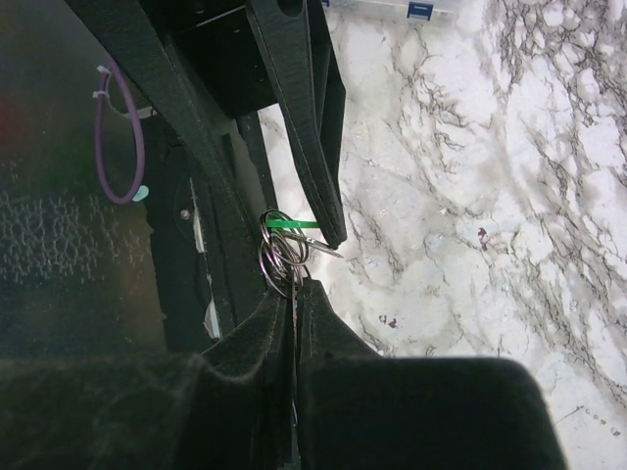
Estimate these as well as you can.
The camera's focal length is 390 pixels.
I want to know how far pixel (278, 51) is from the camera. Use cm. Round it. Just the number.

12

Estimate the distance from the camera to pixel (161, 198). Use cm. Round it. Just the number.

46

what depth is pixel (601, 79) at
Use cm. Round it. Just the number.

42

Pixel (511, 135) is how far from the camera? Use cm. Round it. Just the number.

42

What's the distance from my viewpoint to pixel (336, 34)? Use cm. Round it. Just the number.

46

Compared with pixel (407, 148), is pixel (176, 21) farther from the camera? (yes/no)

no

